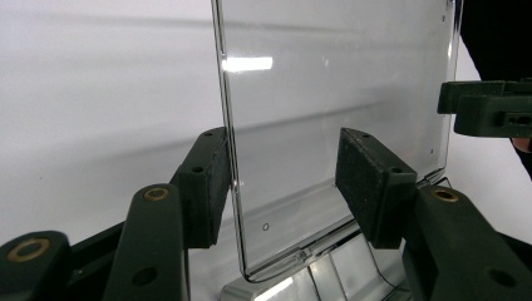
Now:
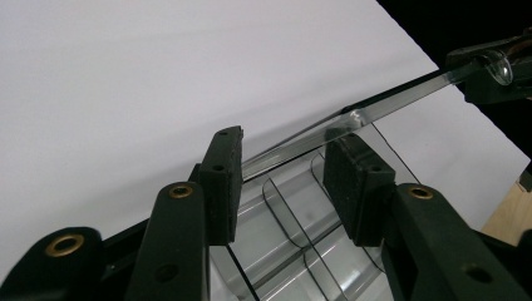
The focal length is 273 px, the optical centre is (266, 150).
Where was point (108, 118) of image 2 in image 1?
[116, 108]
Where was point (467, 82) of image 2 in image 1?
moved
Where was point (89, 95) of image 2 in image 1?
[92, 67]
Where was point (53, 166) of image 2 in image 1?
[20, 178]
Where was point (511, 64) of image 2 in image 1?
moved
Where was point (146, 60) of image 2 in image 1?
[180, 26]
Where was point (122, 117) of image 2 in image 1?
[136, 109]
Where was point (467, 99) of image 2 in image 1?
moved
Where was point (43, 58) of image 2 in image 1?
out of view
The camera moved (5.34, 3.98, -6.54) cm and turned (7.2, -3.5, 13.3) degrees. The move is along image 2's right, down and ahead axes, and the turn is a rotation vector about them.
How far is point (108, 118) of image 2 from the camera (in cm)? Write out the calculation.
Same point in image 1: (116, 108)
Lens distortion: small
Without the rotation = (116, 108) rotated by (-7.2, 3.5, -13.3) degrees = (136, 175)
Parallax in y = 175 - 118 = 57 px
Pixels from centre = 175 - 150 = 25 px
Depth = (focal length * move down - pixels from centre * move ahead) / parallax = (273 * 3.98 - 25 * (-6.54)) / 57 = (1086.54 - (-163.5)) / 57 = 1250.04 / 57 = 21.9 cm
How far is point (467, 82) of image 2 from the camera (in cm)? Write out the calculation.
Same point in image 1: it moved, so can't triangulate
Depth by eye ~ 17.1 cm
